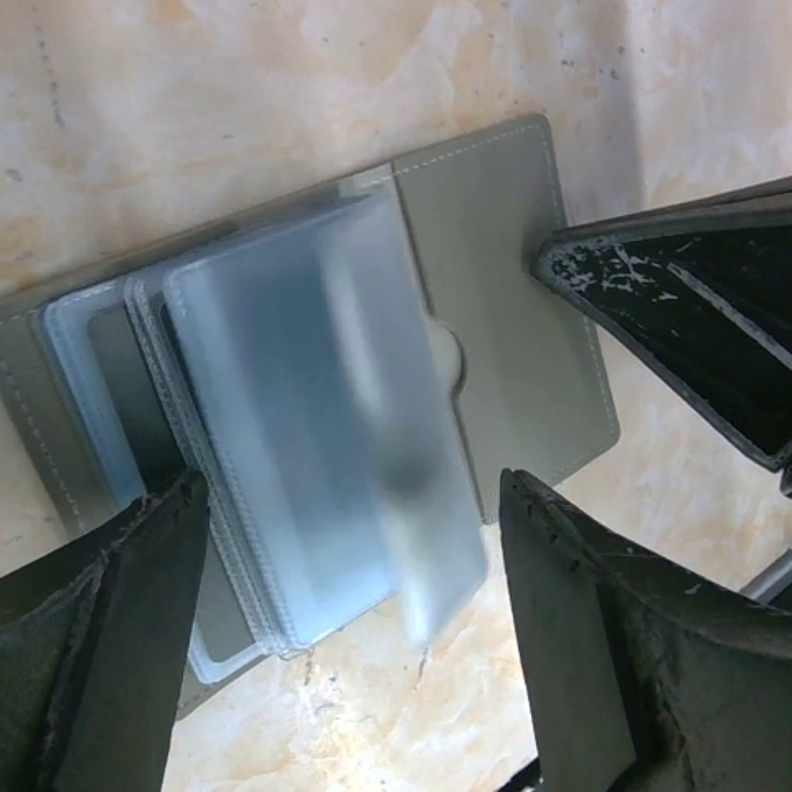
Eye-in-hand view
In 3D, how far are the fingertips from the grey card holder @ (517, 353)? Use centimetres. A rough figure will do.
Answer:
9
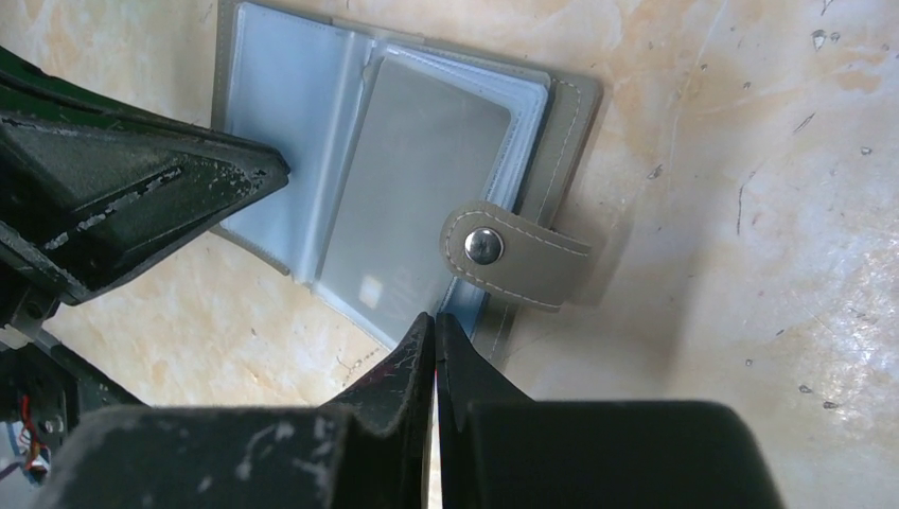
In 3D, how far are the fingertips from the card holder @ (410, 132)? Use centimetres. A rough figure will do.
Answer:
6
